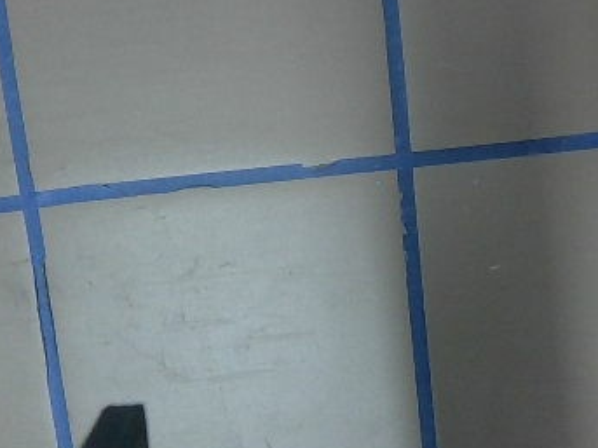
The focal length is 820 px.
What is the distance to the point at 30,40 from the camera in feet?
1.684

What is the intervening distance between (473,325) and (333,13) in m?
0.216

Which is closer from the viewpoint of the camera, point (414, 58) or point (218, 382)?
point (414, 58)

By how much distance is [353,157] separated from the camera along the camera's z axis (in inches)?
20.13

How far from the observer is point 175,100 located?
20.20 inches

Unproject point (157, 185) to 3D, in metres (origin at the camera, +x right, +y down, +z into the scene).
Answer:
(-0.089, -0.024, 0.521)

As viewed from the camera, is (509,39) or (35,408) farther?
(35,408)

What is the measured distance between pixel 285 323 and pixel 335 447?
0.295 ft

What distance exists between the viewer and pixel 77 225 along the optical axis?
528 millimetres

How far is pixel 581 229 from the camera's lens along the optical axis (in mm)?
509

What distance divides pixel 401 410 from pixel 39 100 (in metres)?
0.305

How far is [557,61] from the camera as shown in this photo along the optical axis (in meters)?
0.495

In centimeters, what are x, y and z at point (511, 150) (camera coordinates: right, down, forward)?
(13.3, -4.6, 50.4)

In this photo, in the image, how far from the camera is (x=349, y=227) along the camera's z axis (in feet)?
1.698

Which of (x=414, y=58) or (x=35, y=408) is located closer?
(x=414, y=58)

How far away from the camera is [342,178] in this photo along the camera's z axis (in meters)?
0.514

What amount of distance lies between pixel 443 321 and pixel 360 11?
203 mm

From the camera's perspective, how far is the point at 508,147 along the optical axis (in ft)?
1.654

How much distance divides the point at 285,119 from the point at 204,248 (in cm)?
9.7

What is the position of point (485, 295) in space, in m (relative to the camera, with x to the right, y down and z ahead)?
(0.120, 0.046, 0.518)

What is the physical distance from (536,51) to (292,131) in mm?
158
